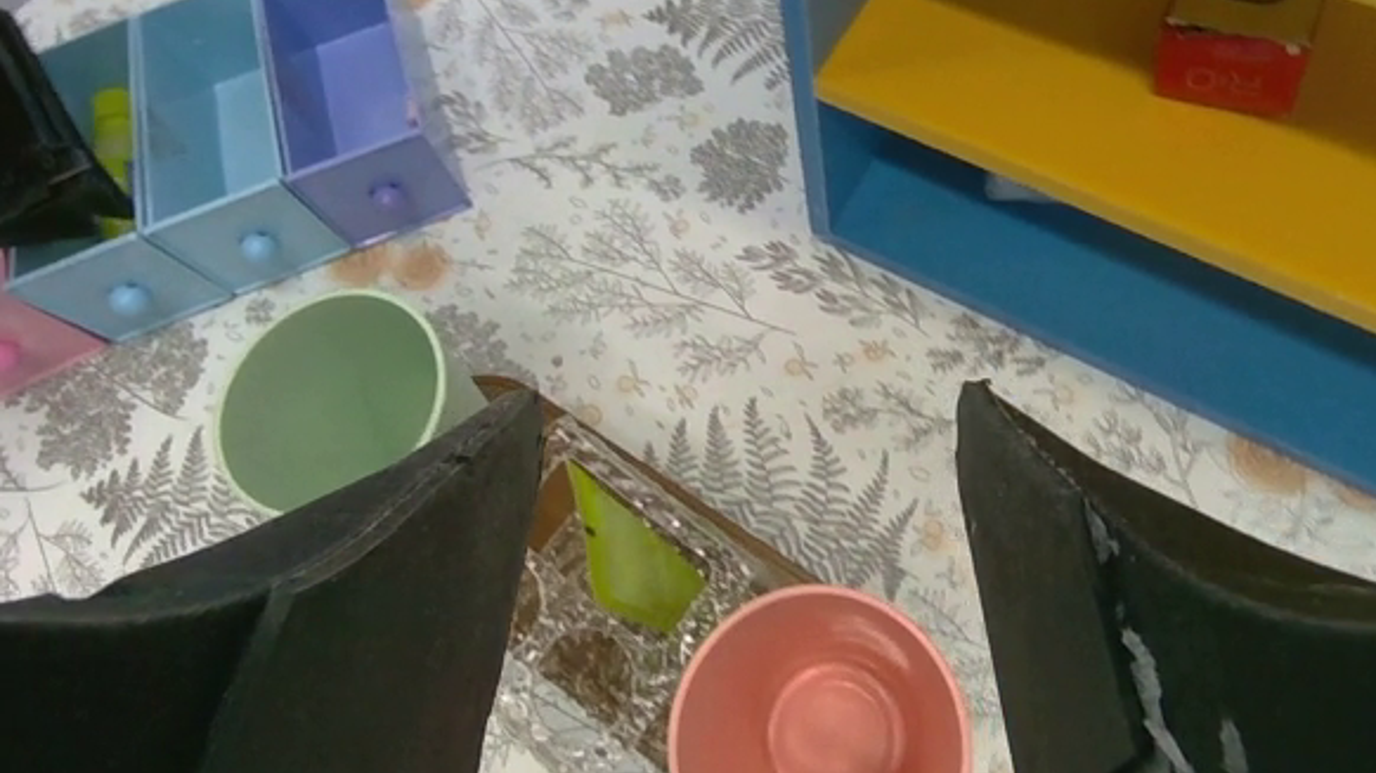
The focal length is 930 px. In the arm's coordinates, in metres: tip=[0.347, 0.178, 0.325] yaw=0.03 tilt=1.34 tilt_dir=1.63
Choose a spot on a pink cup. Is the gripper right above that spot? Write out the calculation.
Pink cup: pixel (821, 731)
Going straight down, the gripper lands at: (815, 579)
Offset right in the image ≈ -0.007 m
Offset up in the image ≈ -0.040 m
Image right, in the arm's axes = (cos(yaw), sin(yaw)) = (cos(0.03), sin(0.03)) = (1.000, 0.030)
Image up, in the arm's axes = (-sin(yaw), cos(yaw)) = (-0.030, 1.000)
Move = offset right · image right + offset up · image up = -0.007 · (1.000, 0.030) + (-0.040) · (-0.030, 1.000) = (-0.006, -0.040) m
Goal = tip + move = (0.347, 0.178) + (-0.006, -0.040) = (0.341, 0.138) m
Distance to move = √((-0.006)² + (-0.040)²) = 0.040 m
Lined up (within 0.02 m)? 0.040 ≥ 0.02, so no
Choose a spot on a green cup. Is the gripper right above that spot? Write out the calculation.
Green cup: pixel (348, 386)
Going straight down, the gripper lands at: (815, 579)
Offset right in the image ≈ -0.198 m
Offset up in the image ≈ 0.089 m
Image right, in the arm's axes = (cos(yaw), sin(yaw)) = (cos(0.03), sin(0.03)) = (1.000, 0.030)
Image up, in the arm's axes = (-sin(yaw), cos(yaw)) = (-0.030, 1.000)
Move = offset right · image right + offset up · image up = -0.198 · (1.000, 0.030) + 0.089 · (-0.030, 1.000) = (-0.201, 0.083) m
Goal = tip + move = (0.347, 0.178) + (-0.201, 0.083) = (0.146, 0.261) m
Distance to move = √((-0.201)² + 0.083²) = 0.217 m
Lined up (within 0.02 m)? 0.217 ≥ 0.02, so no
